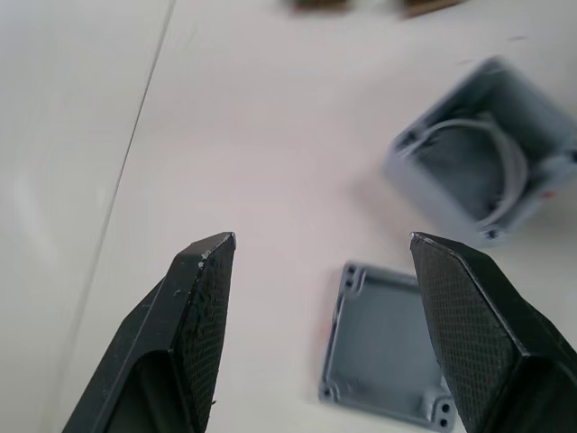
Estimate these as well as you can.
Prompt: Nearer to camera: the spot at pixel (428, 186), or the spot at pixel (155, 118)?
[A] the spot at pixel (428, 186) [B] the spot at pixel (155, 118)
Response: A

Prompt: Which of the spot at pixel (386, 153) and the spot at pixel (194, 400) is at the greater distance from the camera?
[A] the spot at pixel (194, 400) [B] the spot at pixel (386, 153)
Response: B

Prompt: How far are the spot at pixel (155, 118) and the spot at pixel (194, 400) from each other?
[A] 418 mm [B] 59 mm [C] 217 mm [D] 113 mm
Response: C

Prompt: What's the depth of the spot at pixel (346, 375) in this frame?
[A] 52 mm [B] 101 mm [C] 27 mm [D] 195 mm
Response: D

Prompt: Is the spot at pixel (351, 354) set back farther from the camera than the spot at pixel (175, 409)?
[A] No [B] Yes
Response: B

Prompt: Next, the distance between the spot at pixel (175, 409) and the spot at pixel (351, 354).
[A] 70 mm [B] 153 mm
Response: B

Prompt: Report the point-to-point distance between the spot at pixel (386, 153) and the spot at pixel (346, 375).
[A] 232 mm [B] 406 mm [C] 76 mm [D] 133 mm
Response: D

